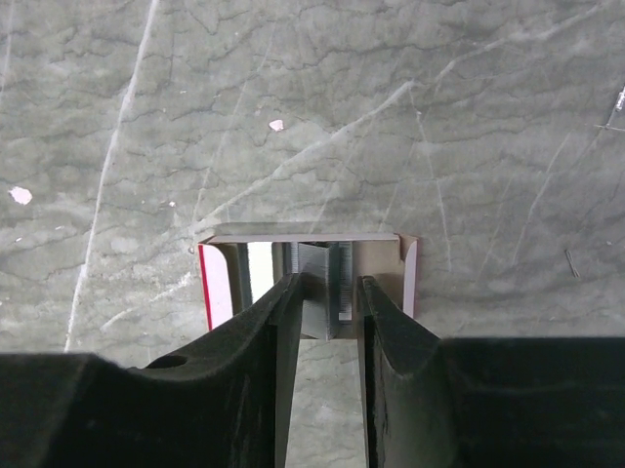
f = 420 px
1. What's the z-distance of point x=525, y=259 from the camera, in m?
0.150 m
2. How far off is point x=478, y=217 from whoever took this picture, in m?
0.147 m
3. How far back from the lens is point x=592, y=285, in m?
0.151 m
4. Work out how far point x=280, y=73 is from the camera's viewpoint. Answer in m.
0.139 m
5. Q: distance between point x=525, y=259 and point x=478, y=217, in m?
0.025 m
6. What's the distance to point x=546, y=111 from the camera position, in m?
0.134 m
